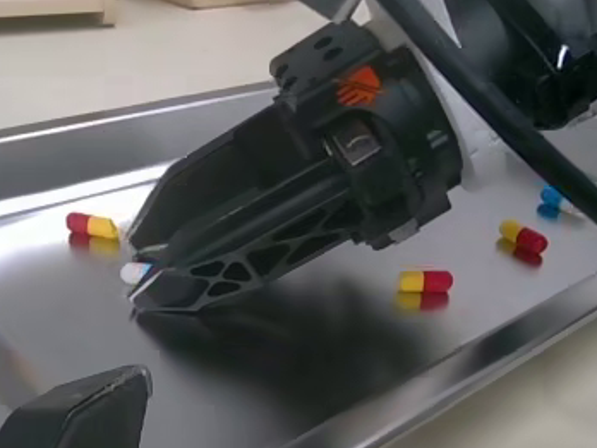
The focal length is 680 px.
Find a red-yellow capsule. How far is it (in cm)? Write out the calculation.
Location: (414, 280)
Edge pixels: (398, 281), (452, 281)
Size in the image = 452 - 398 = 54 px
Actual size ~ 1.7 cm
Depth = focal length * actual size / size in the image = 680 * 1.7 / 54 = 21.4 cm
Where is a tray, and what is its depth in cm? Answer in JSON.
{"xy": [18, 323], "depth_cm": 19.4}
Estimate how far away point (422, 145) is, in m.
0.173
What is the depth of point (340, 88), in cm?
17.1
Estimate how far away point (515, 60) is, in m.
0.176
